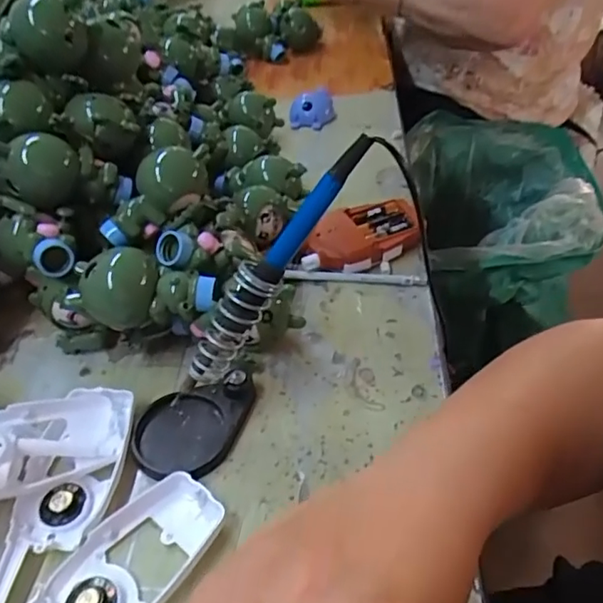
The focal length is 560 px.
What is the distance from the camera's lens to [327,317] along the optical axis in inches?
18.82

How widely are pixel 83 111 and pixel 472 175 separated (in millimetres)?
738

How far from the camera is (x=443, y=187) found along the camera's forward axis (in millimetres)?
1001

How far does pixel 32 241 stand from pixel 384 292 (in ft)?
0.941

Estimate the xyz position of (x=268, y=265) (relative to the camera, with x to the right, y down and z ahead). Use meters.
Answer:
(-0.020, -0.022, 0.341)

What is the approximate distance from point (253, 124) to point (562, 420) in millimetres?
548

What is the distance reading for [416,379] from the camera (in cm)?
42.4

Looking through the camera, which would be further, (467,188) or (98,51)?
(467,188)

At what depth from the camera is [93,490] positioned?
36.2 centimetres

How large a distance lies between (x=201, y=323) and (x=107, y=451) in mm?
108

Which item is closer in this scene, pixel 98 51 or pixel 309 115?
pixel 98 51

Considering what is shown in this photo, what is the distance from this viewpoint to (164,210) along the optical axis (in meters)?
0.447

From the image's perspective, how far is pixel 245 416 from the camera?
1.335 feet

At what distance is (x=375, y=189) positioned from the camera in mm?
640

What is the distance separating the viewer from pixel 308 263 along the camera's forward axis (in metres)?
0.503

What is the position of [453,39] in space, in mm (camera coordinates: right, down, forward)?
(255, -439, 946)

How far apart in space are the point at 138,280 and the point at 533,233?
597 mm

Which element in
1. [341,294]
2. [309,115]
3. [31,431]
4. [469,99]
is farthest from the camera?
[469,99]

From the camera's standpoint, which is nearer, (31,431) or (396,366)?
(31,431)

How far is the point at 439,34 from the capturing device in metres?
0.936

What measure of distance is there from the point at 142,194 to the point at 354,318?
0.653ft

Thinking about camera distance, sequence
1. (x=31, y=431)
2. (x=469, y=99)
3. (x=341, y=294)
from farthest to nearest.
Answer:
1. (x=469, y=99)
2. (x=341, y=294)
3. (x=31, y=431)

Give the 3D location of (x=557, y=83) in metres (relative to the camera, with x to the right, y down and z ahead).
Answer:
(0.438, -0.374, 0.967)
